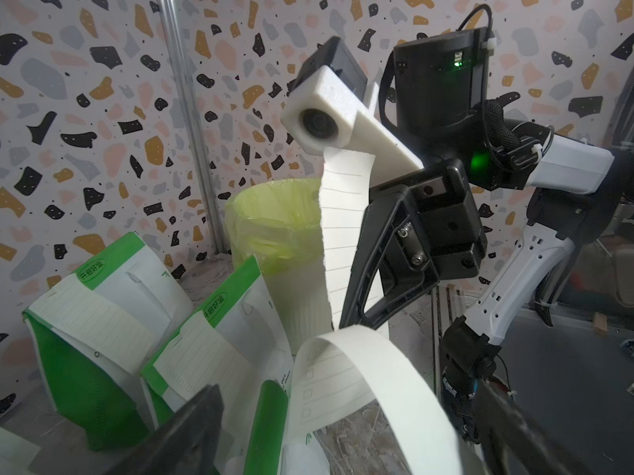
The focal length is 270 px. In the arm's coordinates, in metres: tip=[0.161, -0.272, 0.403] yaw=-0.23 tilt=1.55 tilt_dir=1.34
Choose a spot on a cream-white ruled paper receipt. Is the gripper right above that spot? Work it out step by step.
Cream-white ruled paper receipt: at (81, 312)
Spot straight below the gripper: (350, 398)
Error right in the image ≈ -0.337 m
Error up in the image ≈ 0.205 m
Image right, in the arm's axes = (cos(yaw), sin(yaw)) = (cos(-0.23), sin(-0.23)) = (0.974, -0.228)
Image up, in the arm's axes = (-sin(yaw), cos(yaw)) = (0.228, 0.974)
Move = error right * image right + error up * image up = -0.337 * (0.974, -0.228) + 0.205 * (0.228, 0.974) = (-0.281, 0.277) m
Goal = tip + move = (0.161, -0.272) + (-0.281, 0.277) = (-0.120, 0.005) m
Length of the move = sqrt((-0.281)^2 + 0.277^2) = 0.395 m
Lined up (within 0.02 m)? 0.395 >= 0.02, so no
